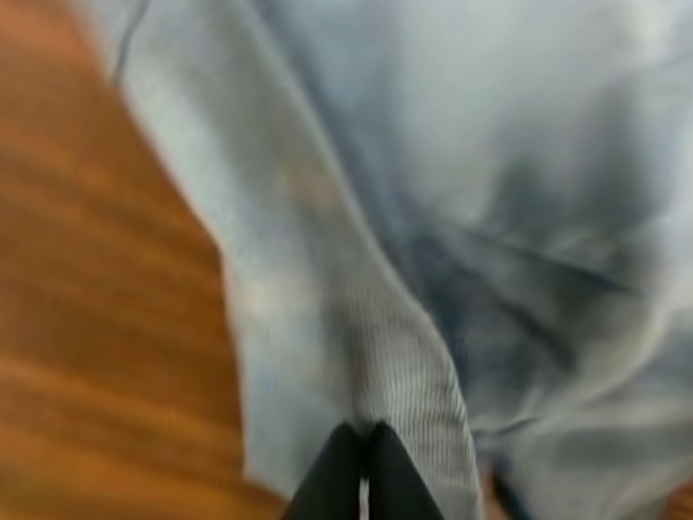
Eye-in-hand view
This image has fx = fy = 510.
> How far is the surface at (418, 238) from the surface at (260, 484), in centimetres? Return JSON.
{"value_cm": 8.0}
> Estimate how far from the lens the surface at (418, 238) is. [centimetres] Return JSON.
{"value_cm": 10.8}
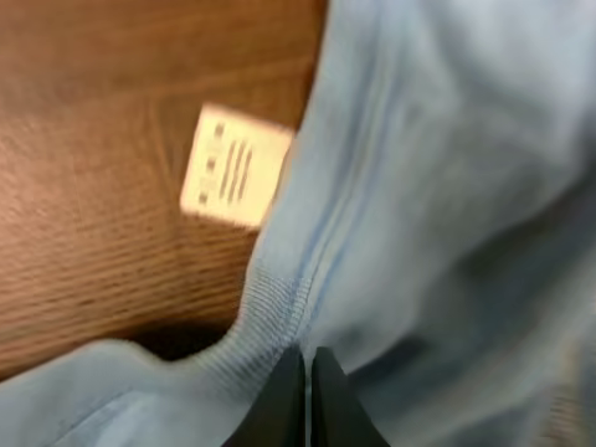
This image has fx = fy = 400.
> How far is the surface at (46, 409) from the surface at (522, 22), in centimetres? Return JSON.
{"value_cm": 16.1}
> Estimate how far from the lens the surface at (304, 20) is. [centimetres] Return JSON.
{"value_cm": 10.2}
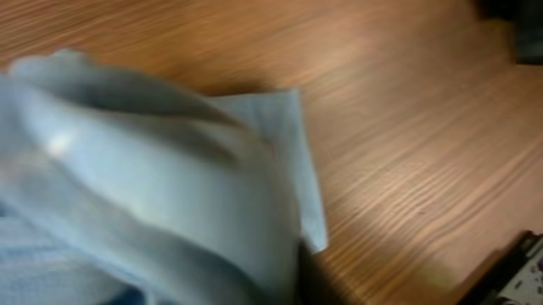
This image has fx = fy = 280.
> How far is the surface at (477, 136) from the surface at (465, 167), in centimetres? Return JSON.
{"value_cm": 4.4}
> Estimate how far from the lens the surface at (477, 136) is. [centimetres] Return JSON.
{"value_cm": 35.2}
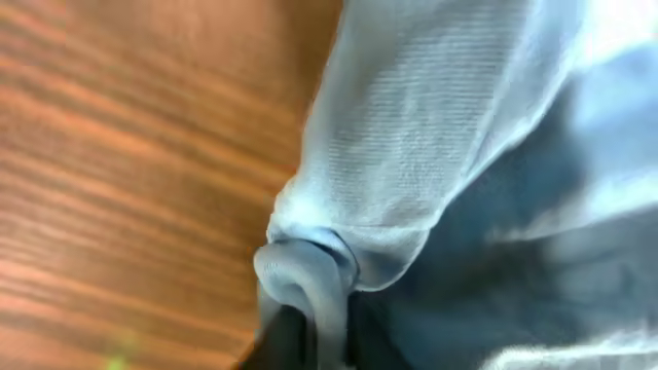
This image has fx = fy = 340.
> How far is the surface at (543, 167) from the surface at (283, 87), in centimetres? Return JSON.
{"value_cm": 8.1}
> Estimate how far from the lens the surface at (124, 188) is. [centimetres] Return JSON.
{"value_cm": 9.3}
